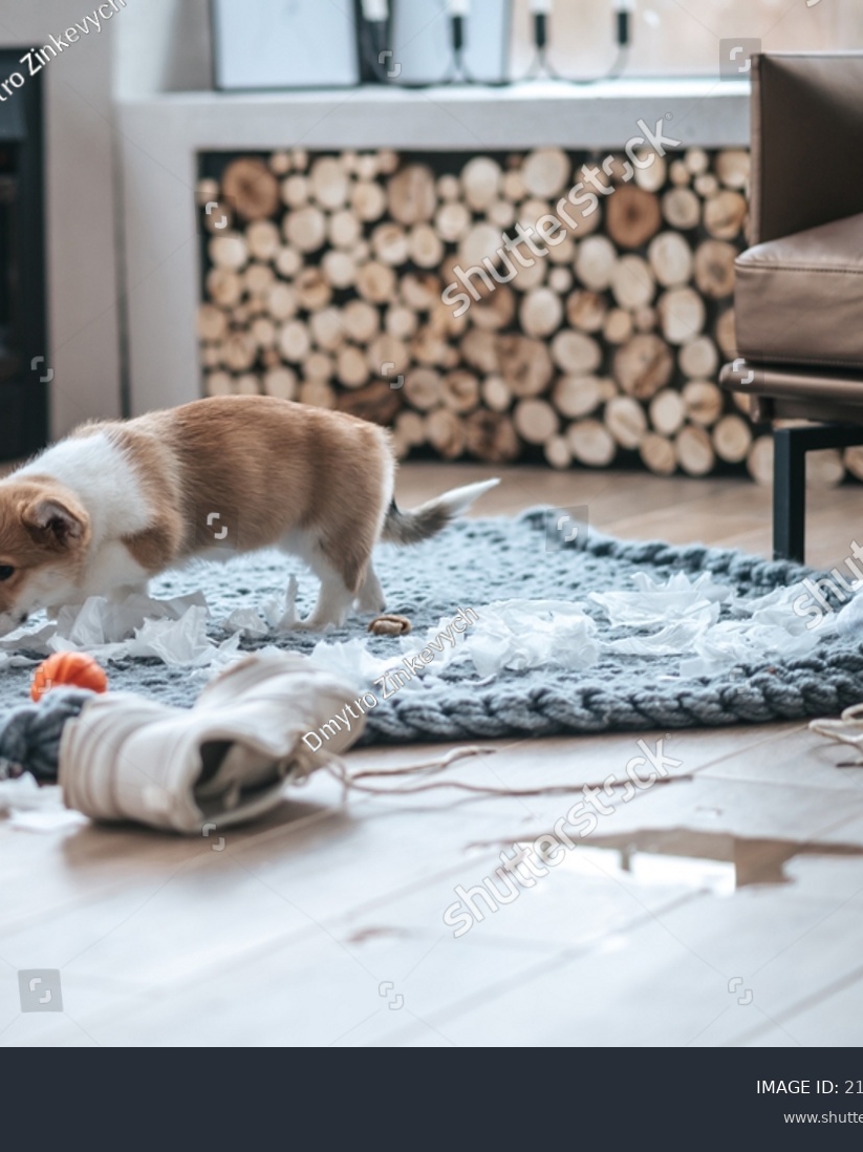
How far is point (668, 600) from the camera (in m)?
2.295
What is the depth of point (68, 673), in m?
1.896
